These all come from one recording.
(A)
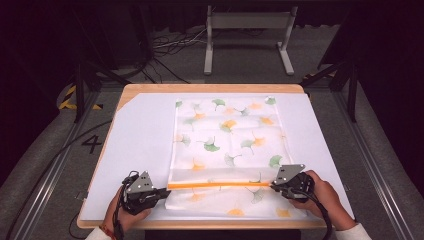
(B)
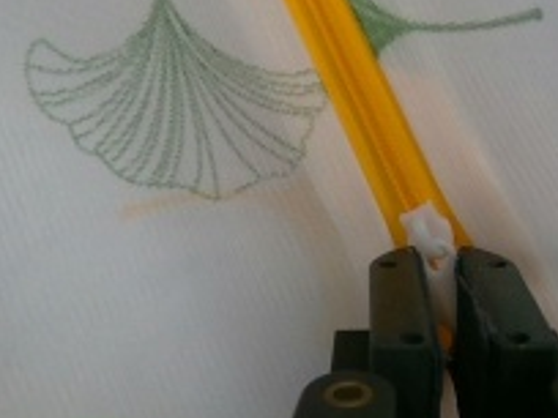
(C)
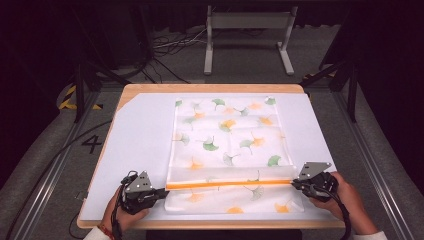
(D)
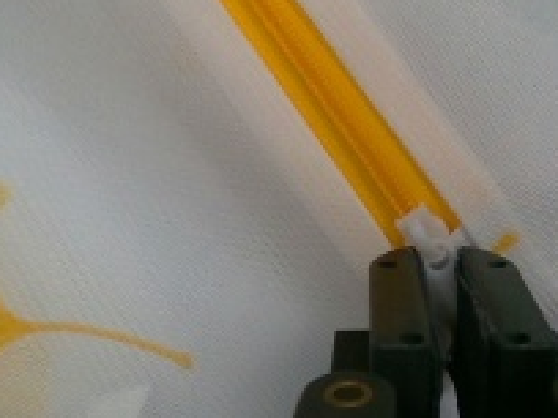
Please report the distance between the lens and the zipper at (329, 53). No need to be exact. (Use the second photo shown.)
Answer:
From the lens, the zipper at (329, 53) is about 13 cm away.
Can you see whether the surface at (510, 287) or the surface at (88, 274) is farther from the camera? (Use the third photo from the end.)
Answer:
Of the surface at (510, 287) and the surface at (88, 274), the one sitting further away is the surface at (88, 274).
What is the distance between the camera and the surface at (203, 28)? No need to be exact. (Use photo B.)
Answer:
The camera is separated from the surface at (203, 28) by 13 cm.
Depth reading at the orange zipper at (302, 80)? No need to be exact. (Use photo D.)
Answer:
The orange zipper at (302, 80) appears at a camera distance of 11 cm.
